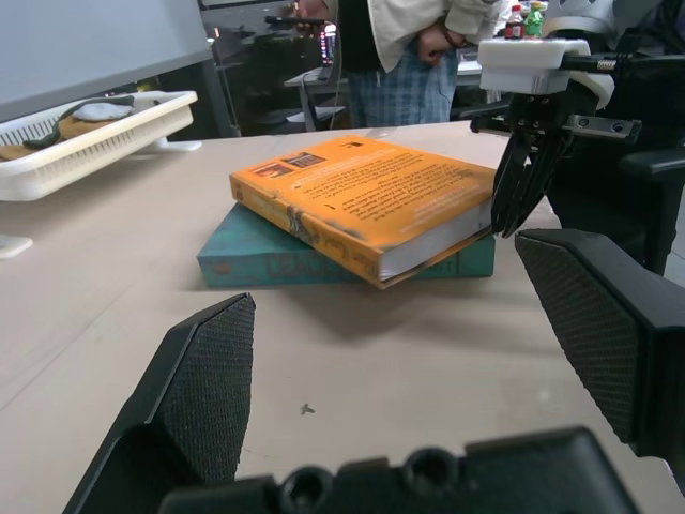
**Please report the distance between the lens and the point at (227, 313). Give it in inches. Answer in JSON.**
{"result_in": 3.6}

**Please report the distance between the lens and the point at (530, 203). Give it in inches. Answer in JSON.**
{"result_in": 11.7}

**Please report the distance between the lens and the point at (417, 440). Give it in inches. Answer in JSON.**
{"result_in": 8.8}

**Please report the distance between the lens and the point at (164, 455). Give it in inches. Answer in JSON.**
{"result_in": 2.6}

